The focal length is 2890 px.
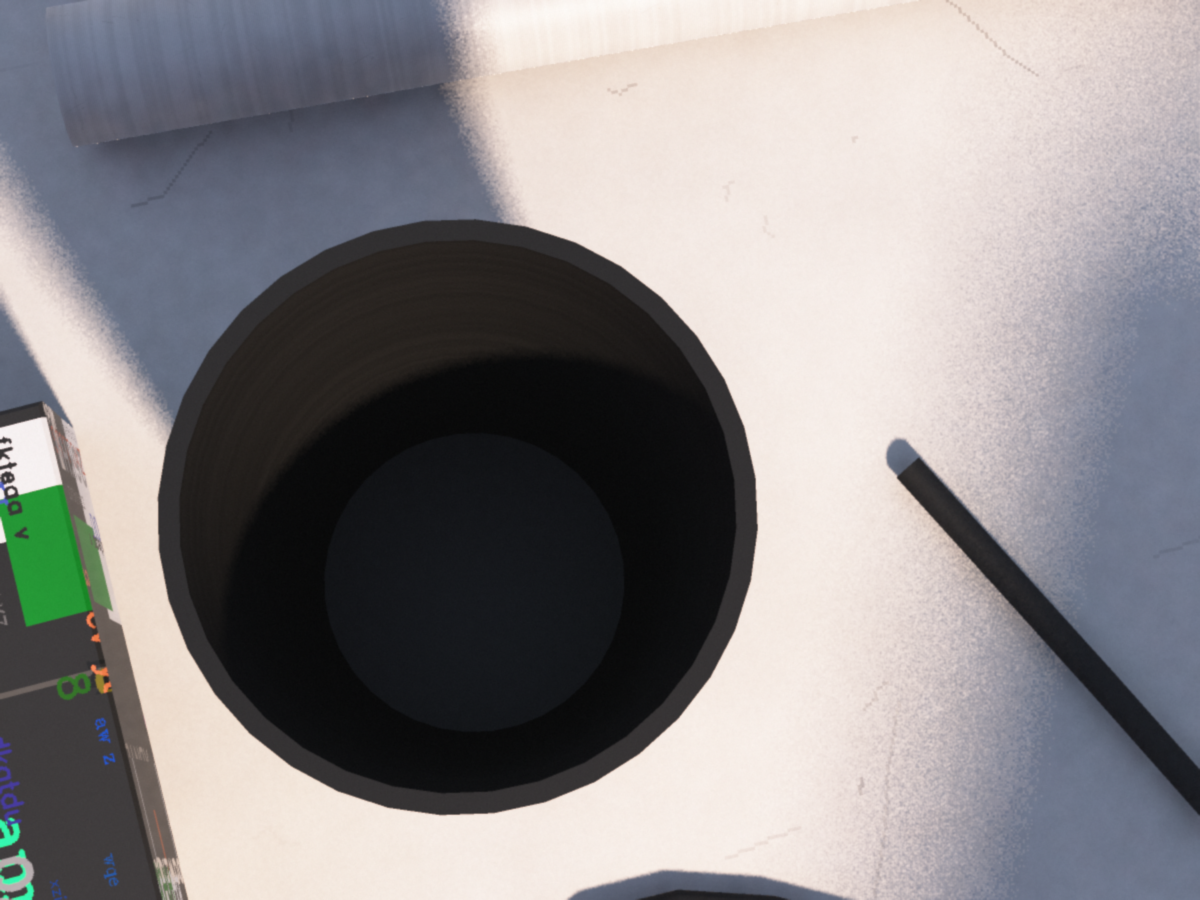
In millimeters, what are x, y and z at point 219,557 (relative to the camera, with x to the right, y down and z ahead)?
(-56, 16, 423)

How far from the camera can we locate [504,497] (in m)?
0.506

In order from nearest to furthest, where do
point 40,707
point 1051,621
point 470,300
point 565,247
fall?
point 565,247 < point 470,300 < point 40,707 < point 1051,621

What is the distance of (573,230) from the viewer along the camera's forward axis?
1.695ft

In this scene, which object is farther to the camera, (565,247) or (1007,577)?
(1007,577)

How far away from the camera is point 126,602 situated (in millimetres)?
506

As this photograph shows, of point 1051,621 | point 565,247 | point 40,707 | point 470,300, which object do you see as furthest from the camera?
point 1051,621

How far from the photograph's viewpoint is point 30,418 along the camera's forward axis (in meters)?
0.474

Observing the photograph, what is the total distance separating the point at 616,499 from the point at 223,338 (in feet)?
0.357

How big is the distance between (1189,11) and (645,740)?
0.202m

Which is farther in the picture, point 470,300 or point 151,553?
point 151,553

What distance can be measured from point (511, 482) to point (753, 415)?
0.045 meters

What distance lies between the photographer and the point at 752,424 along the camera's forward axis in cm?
51.3

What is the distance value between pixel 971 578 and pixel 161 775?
0.146m

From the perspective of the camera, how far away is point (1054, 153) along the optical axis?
0.520 metres

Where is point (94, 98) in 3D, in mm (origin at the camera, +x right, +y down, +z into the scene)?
(-87, -60, 494)

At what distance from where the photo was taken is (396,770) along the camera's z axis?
415 millimetres

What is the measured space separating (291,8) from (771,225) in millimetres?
94

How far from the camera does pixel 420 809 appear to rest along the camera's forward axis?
395 millimetres

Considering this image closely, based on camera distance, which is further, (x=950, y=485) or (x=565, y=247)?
(x=950, y=485)

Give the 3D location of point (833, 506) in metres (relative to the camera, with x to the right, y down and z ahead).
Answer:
(0.041, 0.010, 0.511)

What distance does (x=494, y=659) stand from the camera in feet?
1.646

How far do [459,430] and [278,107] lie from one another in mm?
65
